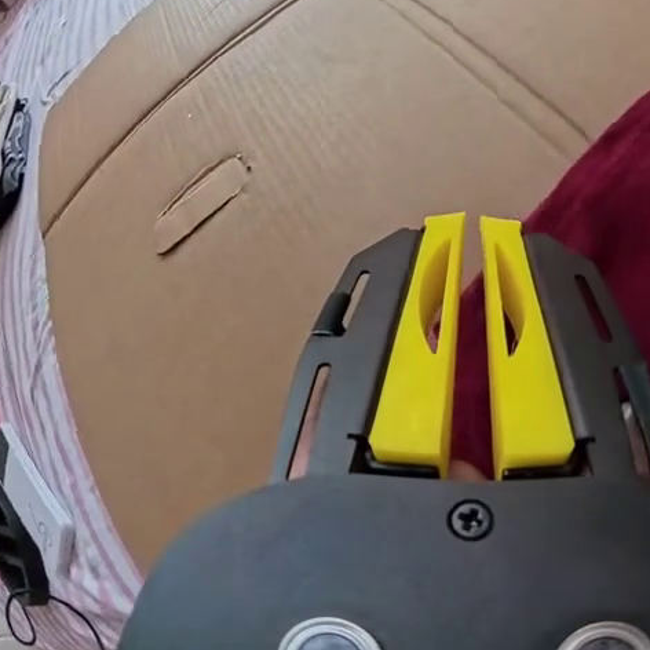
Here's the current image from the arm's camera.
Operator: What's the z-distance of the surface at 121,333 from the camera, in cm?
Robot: 54.6 cm
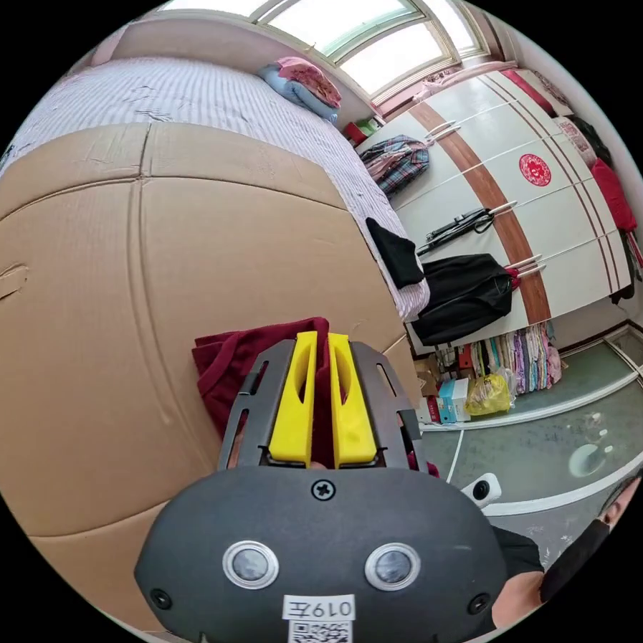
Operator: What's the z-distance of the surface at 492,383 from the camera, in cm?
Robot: 223.6 cm
